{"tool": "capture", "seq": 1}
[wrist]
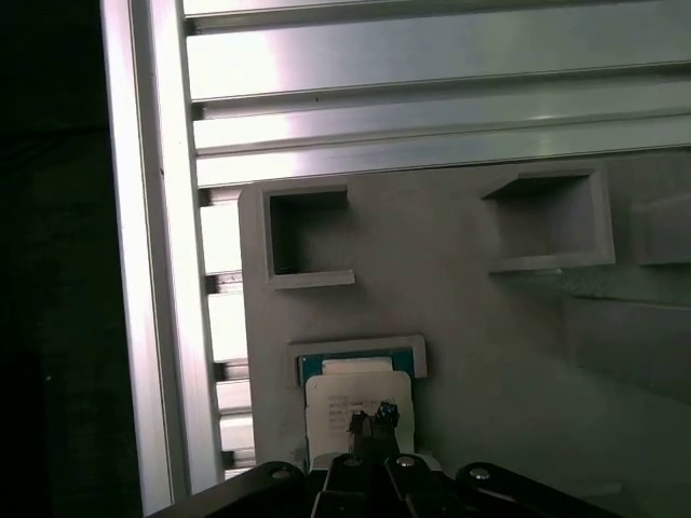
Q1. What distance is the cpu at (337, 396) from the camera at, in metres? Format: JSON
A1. {"value_m": 0.172}

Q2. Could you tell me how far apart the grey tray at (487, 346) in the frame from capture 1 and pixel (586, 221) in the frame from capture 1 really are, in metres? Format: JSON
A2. {"value_m": 0.067}

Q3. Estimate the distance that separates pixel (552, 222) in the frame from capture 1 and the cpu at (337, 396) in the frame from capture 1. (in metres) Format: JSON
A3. {"value_m": 0.117}

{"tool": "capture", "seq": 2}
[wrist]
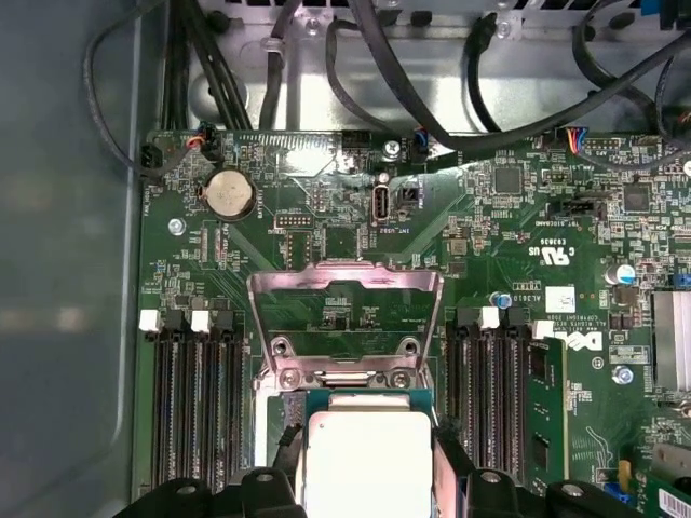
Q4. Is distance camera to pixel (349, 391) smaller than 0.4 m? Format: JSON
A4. {"value": true}

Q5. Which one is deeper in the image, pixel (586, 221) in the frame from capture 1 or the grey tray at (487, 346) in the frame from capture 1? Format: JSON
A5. {"value": "grey tray at (487, 346) in the frame from capture 1"}

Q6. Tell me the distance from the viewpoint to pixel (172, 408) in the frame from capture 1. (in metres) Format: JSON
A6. {"value_m": 0.193}

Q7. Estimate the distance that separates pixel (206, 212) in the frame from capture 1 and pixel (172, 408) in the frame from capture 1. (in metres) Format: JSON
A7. {"value_m": 0.091}

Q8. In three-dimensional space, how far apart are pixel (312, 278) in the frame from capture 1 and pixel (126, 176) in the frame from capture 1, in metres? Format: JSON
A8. {"value_m": 0.108}

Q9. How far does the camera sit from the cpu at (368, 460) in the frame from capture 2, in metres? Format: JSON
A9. {"value_m": 0.146}

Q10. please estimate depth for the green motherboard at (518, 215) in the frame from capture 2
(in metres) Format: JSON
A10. {"value_m": 0.191}

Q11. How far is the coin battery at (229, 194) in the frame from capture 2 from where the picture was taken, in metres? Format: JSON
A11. {"value_m": 0.184}

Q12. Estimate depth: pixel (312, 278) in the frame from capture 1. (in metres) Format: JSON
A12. {"value_m": 0.150}

